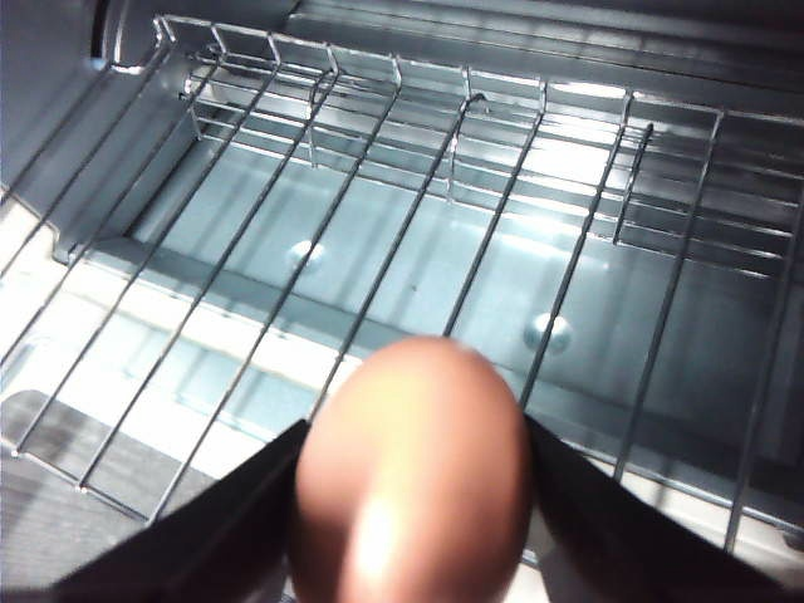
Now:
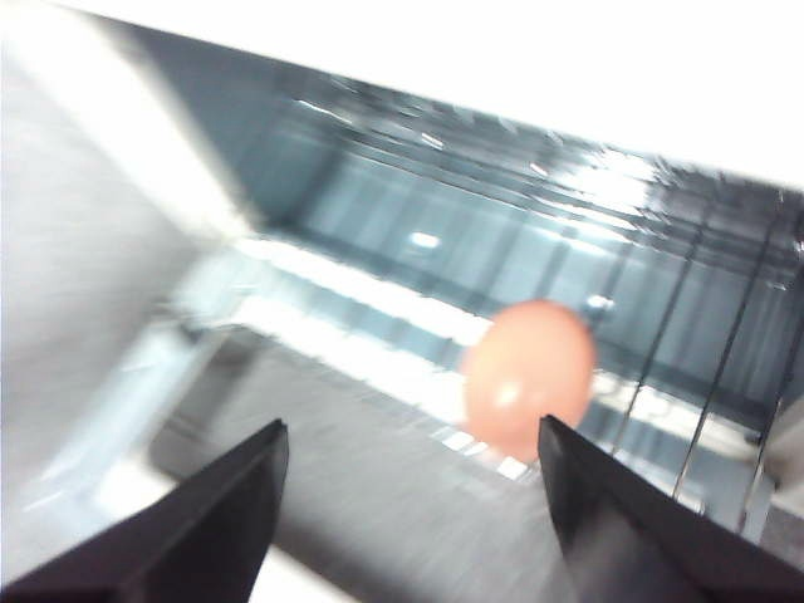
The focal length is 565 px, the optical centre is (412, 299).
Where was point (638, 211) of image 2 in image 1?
[597, 191]
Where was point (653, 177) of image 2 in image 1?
[613, 139]
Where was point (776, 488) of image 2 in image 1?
out of view
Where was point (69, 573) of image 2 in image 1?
on the gripper
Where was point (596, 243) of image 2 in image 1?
[543, 239]
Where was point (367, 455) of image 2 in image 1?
hidden
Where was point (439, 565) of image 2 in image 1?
out of view
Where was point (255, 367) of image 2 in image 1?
[73, 445]
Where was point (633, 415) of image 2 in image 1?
hidden
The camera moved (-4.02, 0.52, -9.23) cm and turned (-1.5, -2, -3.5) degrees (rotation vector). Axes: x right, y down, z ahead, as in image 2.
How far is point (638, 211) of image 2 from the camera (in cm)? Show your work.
Same point in image 1: (597, 191)
Lens distortion: small
With the camera's turn undone = (597, 191) rotated by (1.5, 2, 3.5) degrees = (627, 186)
Disparity in y = 186 − 211 = -25 px
Pixels from centre = 186 − 299 = -113 px
Depth = (focal length × move down − pixels from centre × move ahead) ÷ disparity = (565 × 0.52 − (-113) × (-9.23)) ÷ (-25) = (293.8 − 1042.99) ÷ (-25) = -749.19 ÷ (-25) = 30.0 cm
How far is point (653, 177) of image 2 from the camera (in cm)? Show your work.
Same point in image 1: (613, 139)
Lens distortion: small
With the camera's turn undone = (613, 139) rotated by (1.5, 2, 3.5) degrees = (647, 134)
Disparity in y = 134 − 177 = -43 px
Pixels from centre = 134 − 299 = -165 px
Depth = (focal length × move down − pixels from centre × move ahead) ÷ disparity = (565 × 0.52 − (-165) × (-9.23)) ÷ (-43) = (293.8 − 1522.95) ÷ (-43) = -1229.15 ÷ (-43) = 28.6 cm
